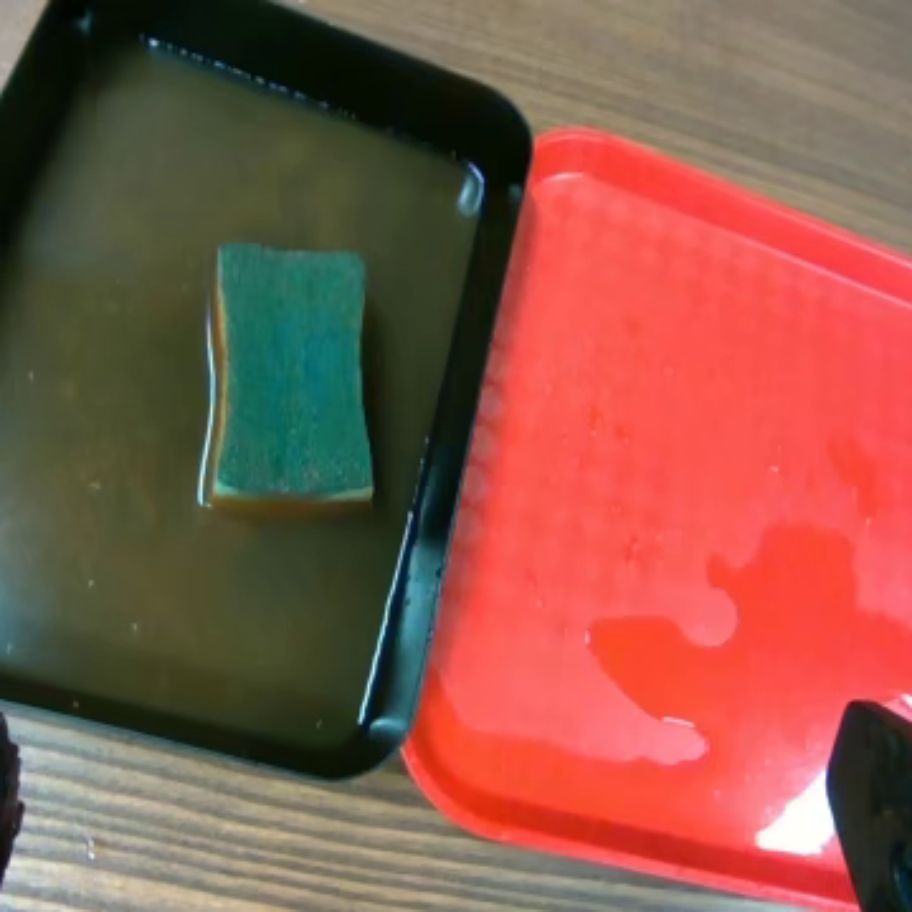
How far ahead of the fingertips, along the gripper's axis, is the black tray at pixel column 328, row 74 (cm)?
About 30.0 centimeters.
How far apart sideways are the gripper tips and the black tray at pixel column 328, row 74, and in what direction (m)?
Left by 0.037 meters.
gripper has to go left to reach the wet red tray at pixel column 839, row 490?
Nope.
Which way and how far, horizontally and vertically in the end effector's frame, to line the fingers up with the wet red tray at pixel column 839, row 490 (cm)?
Right by 19.0 centimeters, down by 10.3 centimeters.
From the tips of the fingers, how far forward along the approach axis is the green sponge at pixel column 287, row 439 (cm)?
About 18.0 centimeters.
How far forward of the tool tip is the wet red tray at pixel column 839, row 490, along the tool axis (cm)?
About 25.4 centimeters.
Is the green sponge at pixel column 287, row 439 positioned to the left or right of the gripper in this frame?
Left.
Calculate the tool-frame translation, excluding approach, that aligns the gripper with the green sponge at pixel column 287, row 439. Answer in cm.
Left by 4.4 centimeters, down by 4.4 centimeters.
